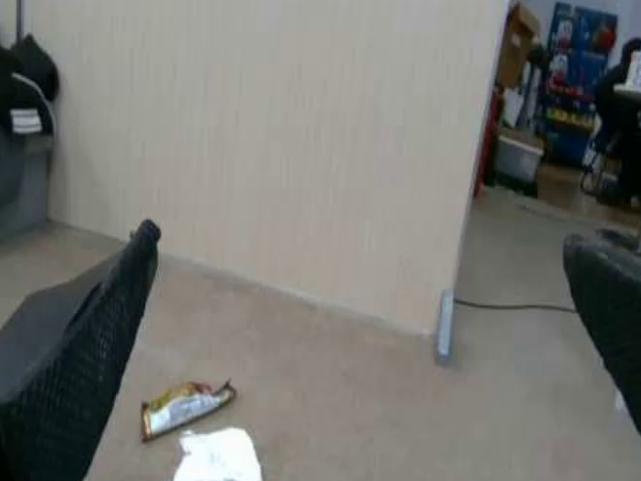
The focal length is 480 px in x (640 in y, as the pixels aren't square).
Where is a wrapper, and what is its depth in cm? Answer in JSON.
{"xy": [184, 405], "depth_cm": 84.4}
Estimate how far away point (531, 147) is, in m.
3.876
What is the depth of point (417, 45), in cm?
123.1
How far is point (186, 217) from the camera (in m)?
1.402
